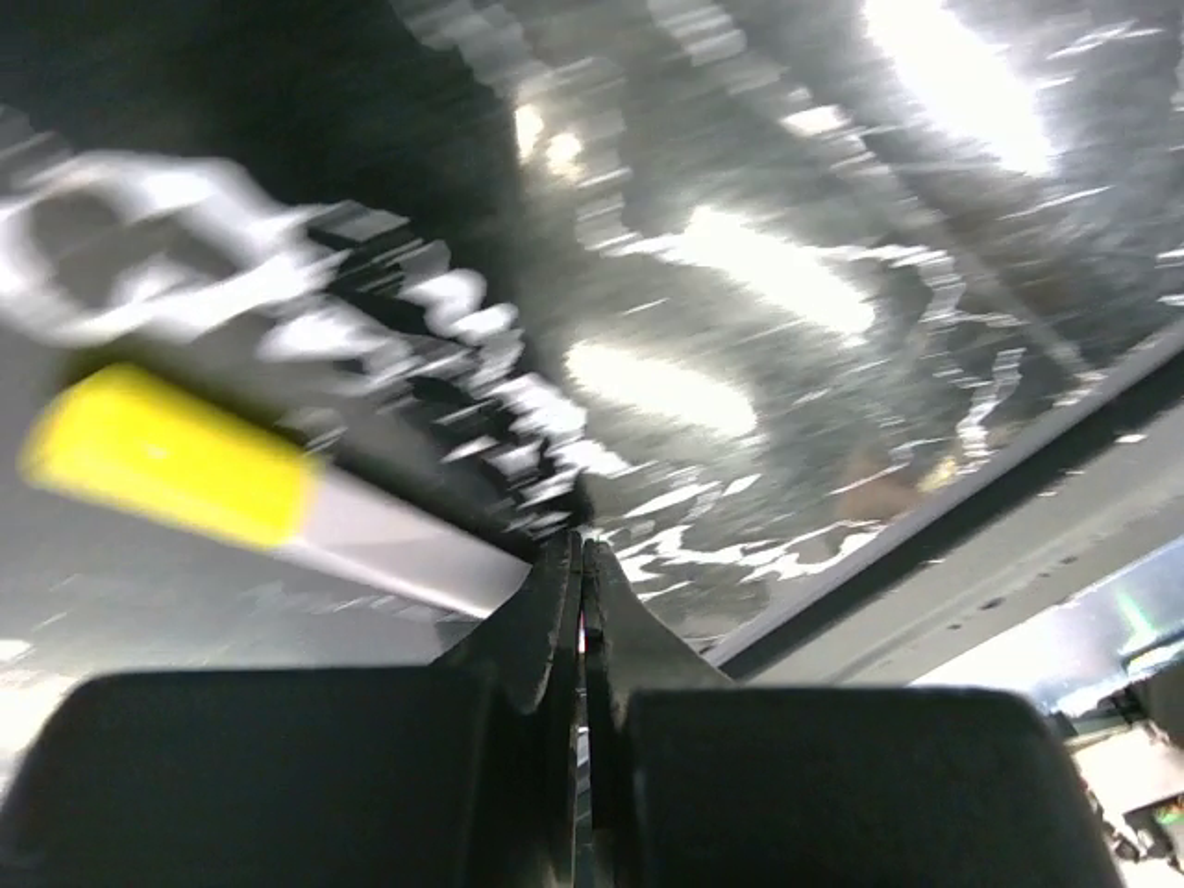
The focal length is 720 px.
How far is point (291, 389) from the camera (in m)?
0.097
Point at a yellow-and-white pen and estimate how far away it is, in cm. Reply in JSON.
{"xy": [124, 443], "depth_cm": 8.5}
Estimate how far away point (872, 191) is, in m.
0.099
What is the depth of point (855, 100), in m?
0.087
